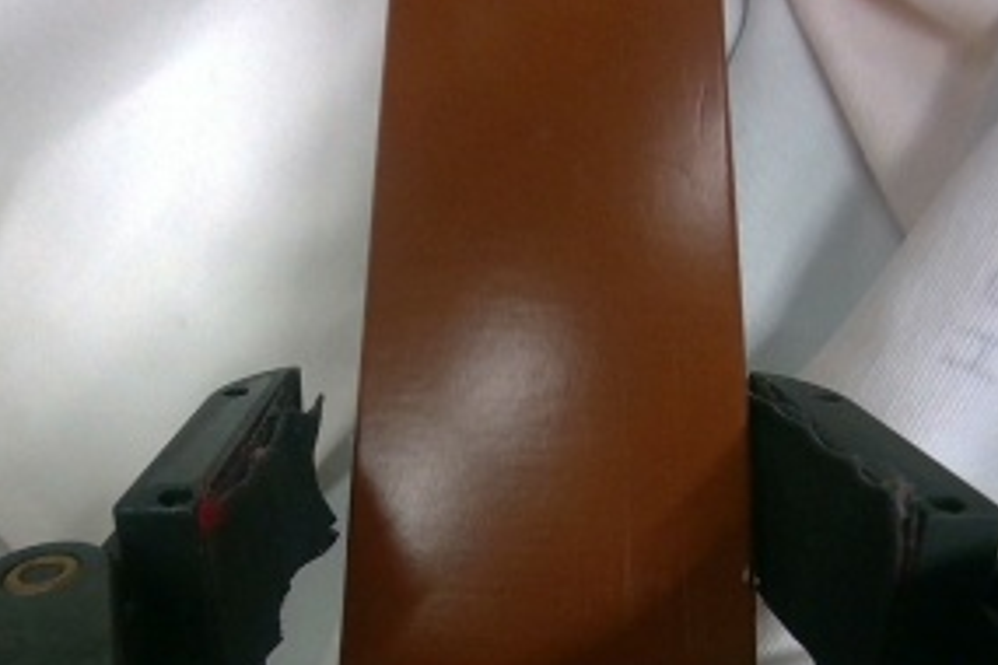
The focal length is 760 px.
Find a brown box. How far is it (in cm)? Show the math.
Location: (551, 334)
Edges: (362, 353), (744, 353)
Apparent span = 744 - 362 = 382 px
Actual span: about 4.3 cm
Distance from the camera = focal length * actual span / apparent span = 760 * 4.3 / 382 = 8.6 cm
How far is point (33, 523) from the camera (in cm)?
16.4
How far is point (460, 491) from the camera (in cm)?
8.2
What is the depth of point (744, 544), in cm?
7.9
